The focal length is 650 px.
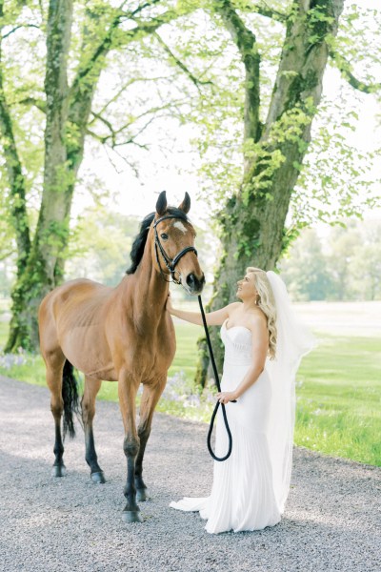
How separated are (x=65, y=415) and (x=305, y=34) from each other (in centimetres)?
669

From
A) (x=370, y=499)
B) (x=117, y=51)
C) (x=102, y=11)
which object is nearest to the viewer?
(x=370, y=499)

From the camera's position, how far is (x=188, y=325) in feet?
144

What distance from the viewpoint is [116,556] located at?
4273 mm

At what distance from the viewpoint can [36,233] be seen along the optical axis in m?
15.3

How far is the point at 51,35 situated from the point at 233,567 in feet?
42.0

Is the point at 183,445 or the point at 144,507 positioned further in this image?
the point at 183,445

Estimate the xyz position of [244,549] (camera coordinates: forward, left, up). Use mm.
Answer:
(4398, -362, -1770)

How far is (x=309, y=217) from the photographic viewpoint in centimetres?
1072

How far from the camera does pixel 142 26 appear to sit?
14.4m

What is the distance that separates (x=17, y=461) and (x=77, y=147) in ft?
32.6

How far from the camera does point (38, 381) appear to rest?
42.1 ft

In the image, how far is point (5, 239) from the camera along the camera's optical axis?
20672 mm

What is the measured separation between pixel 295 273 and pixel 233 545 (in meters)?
66.1

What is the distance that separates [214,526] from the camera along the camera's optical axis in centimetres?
473

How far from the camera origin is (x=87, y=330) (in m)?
6.07

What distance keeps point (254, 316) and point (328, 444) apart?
11.2 ft

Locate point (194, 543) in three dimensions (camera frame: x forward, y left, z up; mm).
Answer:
(4500, -29, -1772)

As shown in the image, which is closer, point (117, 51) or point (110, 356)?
point (110, 356)

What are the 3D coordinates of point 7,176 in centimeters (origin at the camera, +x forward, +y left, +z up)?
(1661, 465, 277)

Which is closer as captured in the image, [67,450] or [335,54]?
[67,450]

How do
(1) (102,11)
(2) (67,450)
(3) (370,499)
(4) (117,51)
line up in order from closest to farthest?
(3) (370,499)
(2) (67,450)
(1) (102,11)
(4) (117,51)

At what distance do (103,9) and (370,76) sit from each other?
224 inches
